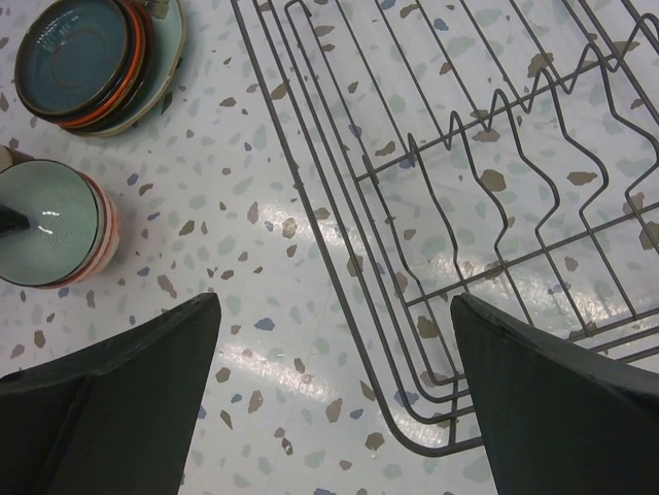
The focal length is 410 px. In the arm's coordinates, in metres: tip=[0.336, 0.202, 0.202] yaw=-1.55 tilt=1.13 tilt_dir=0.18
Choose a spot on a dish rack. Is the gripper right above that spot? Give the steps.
Dish rack: at (470, 146)
Spot straight below the gripper: (411, 325)
Offset right in the picture ≈ 0.055 m
Offset up in the picture ≈ 0.142 m
Picture right, in the arm's axes = (cos(yaw), sin(yaw)) = (cos(-1.55), sin(-1.55)) = (0.021, -1.000)
Picture up, in the arm's axes = (-sin(yaw), cos(yaw)) = (1.000, 0.021)
Move = offset right * picture right + offset up * picture up = 0.055 * (0.021, -1.000) + 0.142 * (1.000, 0.021) = (0.143, -0.052) m
Goal = tip + move = (0.336, 0.202) + (0.143, -0.052) = (0.479, 0.150) m
Distance to move = sqrt(0.143^2 + (-0.052)^2) = 0.152 m
Lined up (within 0.02 m)? 0.152 >= 0.02, so no
